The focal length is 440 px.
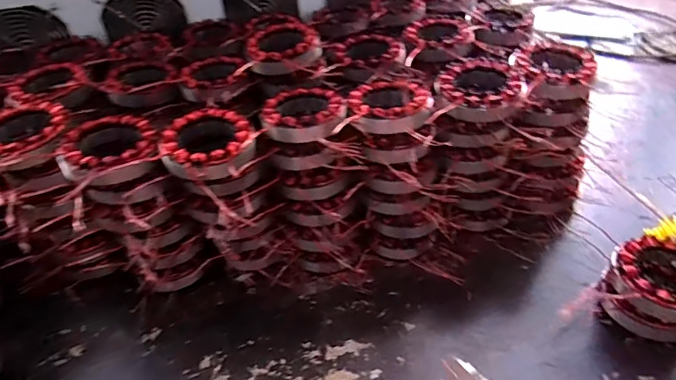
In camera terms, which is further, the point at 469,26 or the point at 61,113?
the point at 469,26

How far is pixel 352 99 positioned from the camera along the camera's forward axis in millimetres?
461

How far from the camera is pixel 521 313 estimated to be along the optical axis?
46.6cm

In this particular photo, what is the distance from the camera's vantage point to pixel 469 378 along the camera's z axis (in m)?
0.323

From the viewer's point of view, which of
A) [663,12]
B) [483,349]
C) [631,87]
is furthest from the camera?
[663,12]

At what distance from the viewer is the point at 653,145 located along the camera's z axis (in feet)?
2.143

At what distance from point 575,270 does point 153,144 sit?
46.8 cm

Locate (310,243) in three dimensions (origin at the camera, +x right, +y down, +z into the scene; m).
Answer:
(-0.030, 0.059, 0.488)

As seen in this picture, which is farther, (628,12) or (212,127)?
(628,12)

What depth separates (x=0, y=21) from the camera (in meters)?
0.593

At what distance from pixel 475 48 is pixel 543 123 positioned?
0.134 m

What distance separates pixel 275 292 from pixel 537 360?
0.901ft

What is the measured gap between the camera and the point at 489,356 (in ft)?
1.401

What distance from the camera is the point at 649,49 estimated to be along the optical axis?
35.97 inches

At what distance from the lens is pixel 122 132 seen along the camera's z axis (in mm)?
454

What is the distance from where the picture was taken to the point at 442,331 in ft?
1.482

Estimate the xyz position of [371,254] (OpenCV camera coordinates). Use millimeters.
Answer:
(40, 76, 526)

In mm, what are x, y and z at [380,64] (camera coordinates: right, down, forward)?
(49, -146, 517)

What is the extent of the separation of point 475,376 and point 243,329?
0.248 metres

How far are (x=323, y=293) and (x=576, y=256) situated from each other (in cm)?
29.4

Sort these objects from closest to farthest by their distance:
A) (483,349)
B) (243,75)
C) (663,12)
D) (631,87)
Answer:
(483,349), (243,75), (631,87), (663,12)

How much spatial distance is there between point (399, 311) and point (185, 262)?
244mm

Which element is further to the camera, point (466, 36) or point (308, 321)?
point (466, 36)
